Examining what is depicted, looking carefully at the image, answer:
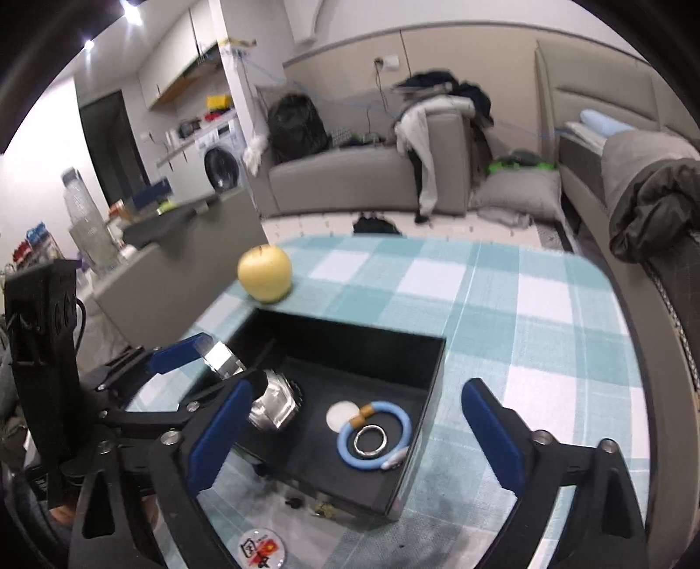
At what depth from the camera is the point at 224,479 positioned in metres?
0.183

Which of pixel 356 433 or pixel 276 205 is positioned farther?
pixel 276 205

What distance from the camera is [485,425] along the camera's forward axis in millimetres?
84

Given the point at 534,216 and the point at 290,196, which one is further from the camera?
the point at 290,196

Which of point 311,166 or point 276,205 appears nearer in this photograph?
point 311,166

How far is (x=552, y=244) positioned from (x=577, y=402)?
3.353 feet

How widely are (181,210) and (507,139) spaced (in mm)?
1785

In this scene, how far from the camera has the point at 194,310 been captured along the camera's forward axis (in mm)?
419

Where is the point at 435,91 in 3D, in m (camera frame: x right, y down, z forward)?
(0.359, -0.984, 0.925)

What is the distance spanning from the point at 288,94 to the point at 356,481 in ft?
5.935

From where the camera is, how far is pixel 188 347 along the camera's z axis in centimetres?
18.0

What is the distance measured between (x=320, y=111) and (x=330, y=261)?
5.574 feet

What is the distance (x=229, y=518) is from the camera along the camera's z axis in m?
0.152

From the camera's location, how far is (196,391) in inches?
7.12

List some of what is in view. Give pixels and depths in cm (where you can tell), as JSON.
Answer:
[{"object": "black jewelry tray", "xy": [431, 363]}, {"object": "white disc", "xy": [341, 414], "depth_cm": 21.6}, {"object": "yellow apple", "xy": [264, 273], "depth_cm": 32.8}, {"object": "round sticker", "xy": [260, 546]}, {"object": "blue bracelet", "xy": [376, 433]}, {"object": "steel watch", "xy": [274, 401], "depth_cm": 16.0}]

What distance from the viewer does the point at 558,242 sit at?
90.6 centimetres

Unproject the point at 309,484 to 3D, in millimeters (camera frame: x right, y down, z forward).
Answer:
(-25, 94, 117)

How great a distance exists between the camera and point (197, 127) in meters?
1.851
